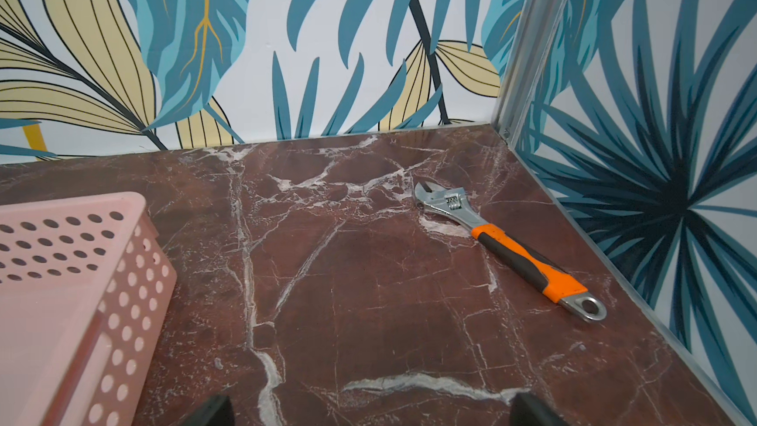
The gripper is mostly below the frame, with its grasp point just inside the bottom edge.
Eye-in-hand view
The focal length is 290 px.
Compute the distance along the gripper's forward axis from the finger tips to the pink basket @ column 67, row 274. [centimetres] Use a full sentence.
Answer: The forward distance from the fingertips along the tool axis to the pink basket is 14.4 cm.
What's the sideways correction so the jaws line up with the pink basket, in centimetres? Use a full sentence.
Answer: To line the gripper up with the pink basket, it needs to move 25.5 cm to the left.
